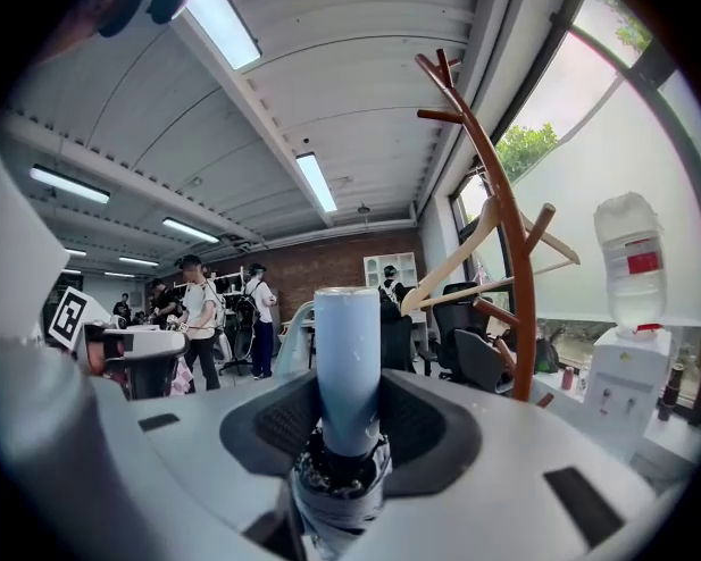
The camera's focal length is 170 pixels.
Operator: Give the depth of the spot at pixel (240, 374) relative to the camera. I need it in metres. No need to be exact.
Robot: Estimated at 2.31 metres.
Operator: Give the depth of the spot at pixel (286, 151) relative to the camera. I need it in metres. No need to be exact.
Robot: Estimated at 1.64 metres.
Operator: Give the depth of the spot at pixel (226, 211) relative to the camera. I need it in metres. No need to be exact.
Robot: Estimated at 2.77 metres.
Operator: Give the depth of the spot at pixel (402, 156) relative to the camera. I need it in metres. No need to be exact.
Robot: Estimated at 2.00 metres.
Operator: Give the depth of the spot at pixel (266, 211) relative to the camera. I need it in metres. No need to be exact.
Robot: Estimated at 3.08 metres.
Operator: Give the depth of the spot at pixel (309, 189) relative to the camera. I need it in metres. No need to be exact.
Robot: Estimated at 2.32 metres.
